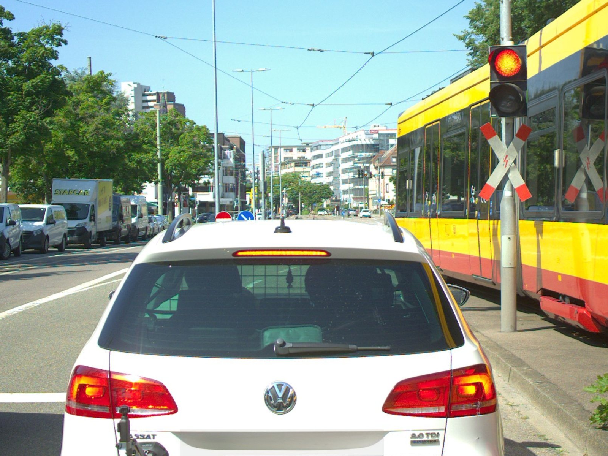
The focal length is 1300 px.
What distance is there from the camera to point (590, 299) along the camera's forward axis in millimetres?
12095

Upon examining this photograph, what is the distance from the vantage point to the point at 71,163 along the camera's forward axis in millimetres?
74175

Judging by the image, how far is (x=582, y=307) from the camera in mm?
12492

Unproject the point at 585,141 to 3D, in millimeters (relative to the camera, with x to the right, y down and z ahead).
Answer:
(2899, -882, 13397)

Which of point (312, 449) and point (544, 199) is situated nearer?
point (312, 449)

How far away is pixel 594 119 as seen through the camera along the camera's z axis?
13379 millimetres

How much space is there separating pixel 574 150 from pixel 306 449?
928 cm

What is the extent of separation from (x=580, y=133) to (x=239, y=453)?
943 cm

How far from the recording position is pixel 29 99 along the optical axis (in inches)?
2166

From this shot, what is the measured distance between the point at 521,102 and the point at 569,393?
447 cm

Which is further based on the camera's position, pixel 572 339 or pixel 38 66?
pixel 38 66

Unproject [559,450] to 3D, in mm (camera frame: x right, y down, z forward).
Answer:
(1580, 1367, 8036)

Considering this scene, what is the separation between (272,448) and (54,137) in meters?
52.7

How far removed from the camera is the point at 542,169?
14090mm

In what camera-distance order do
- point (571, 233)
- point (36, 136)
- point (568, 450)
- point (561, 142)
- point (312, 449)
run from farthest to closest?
point (36, 136) → point (561, 142) → point (571, 233) → point (568, 450) → point (312, 449)

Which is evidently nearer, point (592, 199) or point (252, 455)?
point (252, 455)

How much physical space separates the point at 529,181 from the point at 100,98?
60.7 m

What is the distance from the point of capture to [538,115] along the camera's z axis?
1323 cm

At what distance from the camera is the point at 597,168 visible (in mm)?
13537

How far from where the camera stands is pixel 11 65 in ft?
187

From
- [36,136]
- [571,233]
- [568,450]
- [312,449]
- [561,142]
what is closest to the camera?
[312,449]

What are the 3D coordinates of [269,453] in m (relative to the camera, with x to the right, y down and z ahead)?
(-0.12, 0.77, 4.50)

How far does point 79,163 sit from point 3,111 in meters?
10.4
